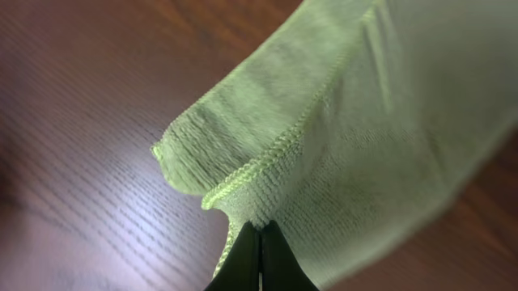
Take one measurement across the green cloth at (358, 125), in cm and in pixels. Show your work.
Physical span ≈ 17.8 cm
Opposite edges: (274, 34), (438, 212)
Span in pixels = √((438 − 274)² + (212 − 34)²) = 242 px
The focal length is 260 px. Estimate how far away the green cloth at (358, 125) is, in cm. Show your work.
Distance from the camera = focal length × physical span ÷ span in pixels = 260 × 17.8 ÷ 242 = 19.1 cm
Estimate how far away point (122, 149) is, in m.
0.20
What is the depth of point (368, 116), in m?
0.19
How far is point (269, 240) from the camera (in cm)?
7.7
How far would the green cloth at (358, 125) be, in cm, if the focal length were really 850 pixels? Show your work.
Distance from the camera = focal length × physical span ÷ span in pixels = 850 × 17.8 ÷ 242 = 62.5 cm
